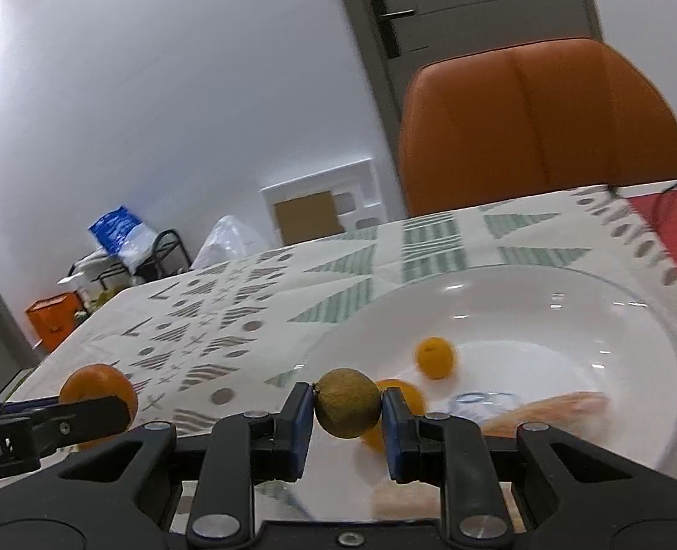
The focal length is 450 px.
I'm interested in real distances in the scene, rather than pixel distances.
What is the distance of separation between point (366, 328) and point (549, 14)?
61.72 inches

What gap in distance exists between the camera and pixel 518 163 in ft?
2.244

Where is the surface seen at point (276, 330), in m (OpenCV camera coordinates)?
(-0.052, 0.047, 0.380)

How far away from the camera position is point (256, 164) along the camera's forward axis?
5.840 ft

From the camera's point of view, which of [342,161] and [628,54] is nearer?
[628,54]

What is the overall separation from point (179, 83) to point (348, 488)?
183.4 centimetres

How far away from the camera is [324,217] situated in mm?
1771

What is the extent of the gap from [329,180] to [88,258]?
4.023 ft

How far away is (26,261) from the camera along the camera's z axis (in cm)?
226.2

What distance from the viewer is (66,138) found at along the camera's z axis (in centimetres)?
185.8

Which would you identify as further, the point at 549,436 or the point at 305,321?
the point at 305,321

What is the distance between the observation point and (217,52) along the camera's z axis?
1582 mm

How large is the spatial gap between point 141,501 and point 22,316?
3055 mm

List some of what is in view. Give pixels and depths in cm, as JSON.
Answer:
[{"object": "white plate", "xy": [570, 299], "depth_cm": 24.9}, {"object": "small brownish-green round fruit", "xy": [347, 402], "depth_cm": 12.7}]

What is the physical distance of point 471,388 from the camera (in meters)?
0.249

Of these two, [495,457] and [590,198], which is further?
[590,198]

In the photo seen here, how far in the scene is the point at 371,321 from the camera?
29.3 cm

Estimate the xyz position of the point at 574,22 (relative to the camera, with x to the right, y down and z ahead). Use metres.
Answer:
(0.835, -0.910, 1.287)
